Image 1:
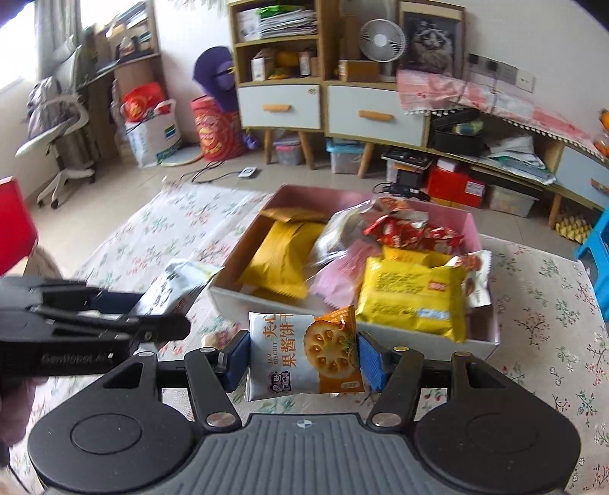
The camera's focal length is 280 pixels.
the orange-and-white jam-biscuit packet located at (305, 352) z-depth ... 12.6 cm
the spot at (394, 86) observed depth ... 80.6 cm
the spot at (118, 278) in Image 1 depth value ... 32.7 cm
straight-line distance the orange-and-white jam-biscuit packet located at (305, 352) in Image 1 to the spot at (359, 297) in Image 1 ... 12.5 cm
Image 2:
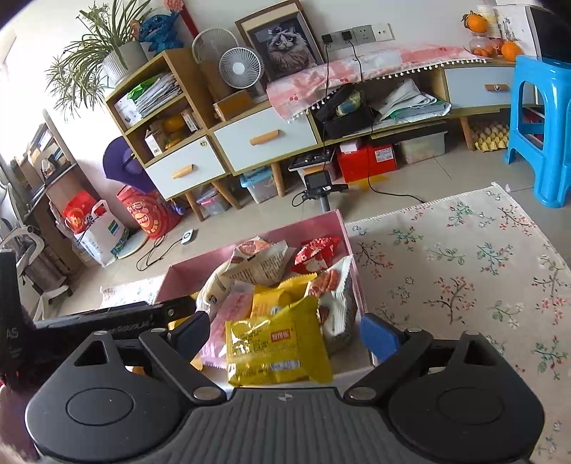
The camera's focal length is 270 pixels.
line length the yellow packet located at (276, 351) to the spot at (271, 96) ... 93.4 cm
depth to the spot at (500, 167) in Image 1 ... 79.0 cm
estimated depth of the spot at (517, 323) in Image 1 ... 24.3 cm
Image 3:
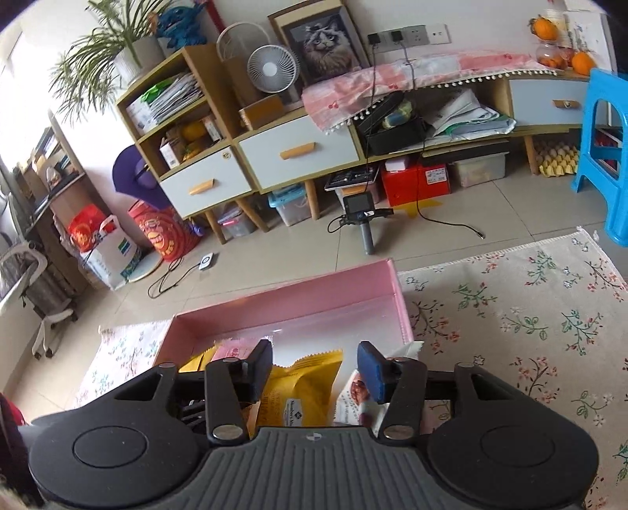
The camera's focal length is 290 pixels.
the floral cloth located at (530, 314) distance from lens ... 20.3 cm
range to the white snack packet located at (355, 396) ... 15.9 cm
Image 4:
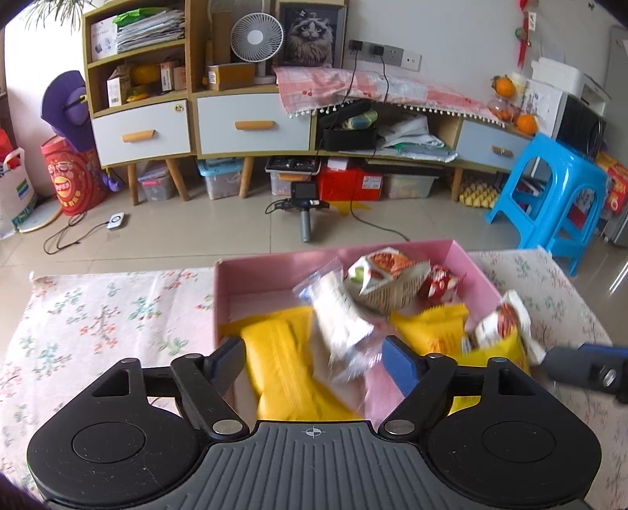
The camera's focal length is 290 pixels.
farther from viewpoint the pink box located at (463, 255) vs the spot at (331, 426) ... the pink box located at (463, 255)
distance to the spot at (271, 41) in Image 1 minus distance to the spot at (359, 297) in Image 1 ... 57.9 cm
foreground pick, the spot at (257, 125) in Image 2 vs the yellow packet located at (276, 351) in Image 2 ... the yellow packet located at (276, 351) in Image 2
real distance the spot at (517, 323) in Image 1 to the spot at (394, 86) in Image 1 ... 90.0 cm
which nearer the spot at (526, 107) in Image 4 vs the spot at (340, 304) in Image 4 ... the spot at (340, 304) in Image 4
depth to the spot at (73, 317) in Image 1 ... 10.8 cm
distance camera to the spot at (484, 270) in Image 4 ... 33.9 cm
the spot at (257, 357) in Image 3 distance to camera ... 11.2 cm
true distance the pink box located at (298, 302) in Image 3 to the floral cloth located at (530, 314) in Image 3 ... 22.2 cm
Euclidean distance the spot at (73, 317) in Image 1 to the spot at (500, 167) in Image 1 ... 113.2 cm
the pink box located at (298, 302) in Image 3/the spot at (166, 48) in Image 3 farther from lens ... the spot at (166, 48) in Image 3
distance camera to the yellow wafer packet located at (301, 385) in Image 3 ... 18.8 cm
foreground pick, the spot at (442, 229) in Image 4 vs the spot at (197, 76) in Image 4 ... the spot at (197, 76) in Image 4
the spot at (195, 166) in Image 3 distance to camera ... 96.0 cm
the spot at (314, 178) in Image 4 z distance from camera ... 106.9 cm
